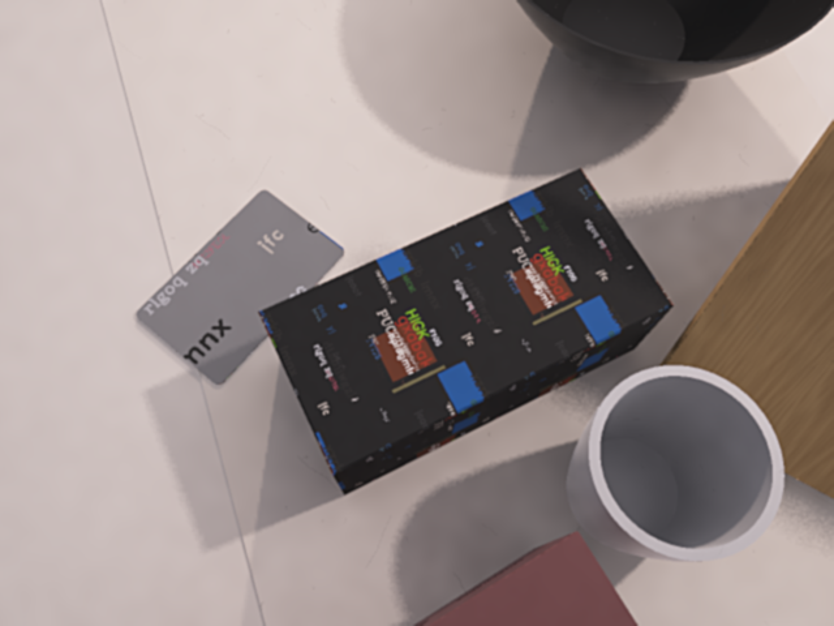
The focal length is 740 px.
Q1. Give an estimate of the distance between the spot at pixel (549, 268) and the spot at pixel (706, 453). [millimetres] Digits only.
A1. 94

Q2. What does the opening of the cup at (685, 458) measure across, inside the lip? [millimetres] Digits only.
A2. 57

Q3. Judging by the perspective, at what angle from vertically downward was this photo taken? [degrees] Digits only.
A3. 21

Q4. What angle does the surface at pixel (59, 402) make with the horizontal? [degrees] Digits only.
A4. 0

